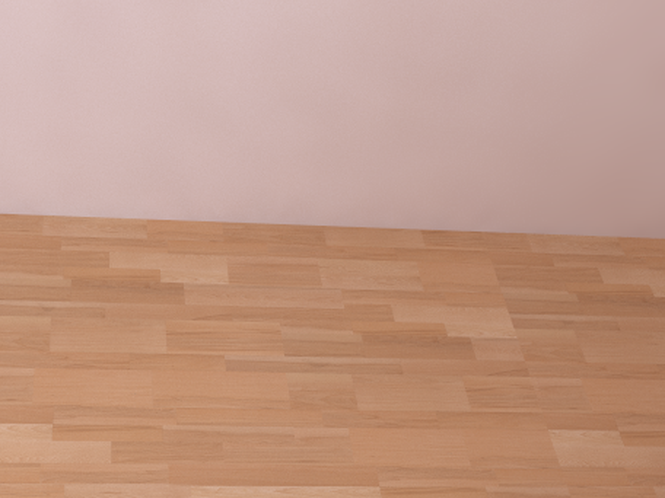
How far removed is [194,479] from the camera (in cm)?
170

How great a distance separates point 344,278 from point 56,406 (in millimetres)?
530

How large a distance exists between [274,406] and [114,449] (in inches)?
9.4

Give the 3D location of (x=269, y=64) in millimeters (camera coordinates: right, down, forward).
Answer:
(-96, -276, 1948)

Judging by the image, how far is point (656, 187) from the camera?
2.20 metres

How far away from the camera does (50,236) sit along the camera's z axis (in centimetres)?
204

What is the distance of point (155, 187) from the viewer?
2.07 metres

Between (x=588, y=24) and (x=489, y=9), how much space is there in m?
0.16

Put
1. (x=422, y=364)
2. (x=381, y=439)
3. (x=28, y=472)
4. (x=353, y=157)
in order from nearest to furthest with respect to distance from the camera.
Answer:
(x=28, y=472), (x=381, y=439), (x=422, y=364), (x=353, y=157)

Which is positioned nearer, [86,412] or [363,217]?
[86,412]

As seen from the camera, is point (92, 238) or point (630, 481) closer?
point (630, 481)

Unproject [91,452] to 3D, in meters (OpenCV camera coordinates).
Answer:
(-0.32, 0.27, 1.71)

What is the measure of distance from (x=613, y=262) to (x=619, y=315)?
0.45ft

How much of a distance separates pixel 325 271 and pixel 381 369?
23 cm

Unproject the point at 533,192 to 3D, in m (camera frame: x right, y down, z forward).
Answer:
(0.33, -0.09, 2.18)

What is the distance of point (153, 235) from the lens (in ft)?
6.82

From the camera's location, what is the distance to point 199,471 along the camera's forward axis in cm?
171

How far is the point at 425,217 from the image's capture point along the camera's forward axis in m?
2.18

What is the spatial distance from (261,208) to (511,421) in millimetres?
550

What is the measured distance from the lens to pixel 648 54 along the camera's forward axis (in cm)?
203

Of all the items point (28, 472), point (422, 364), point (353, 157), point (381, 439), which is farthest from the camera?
point (353, 157)

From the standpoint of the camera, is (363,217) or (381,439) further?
(363,217)

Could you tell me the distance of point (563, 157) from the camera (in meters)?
2.14
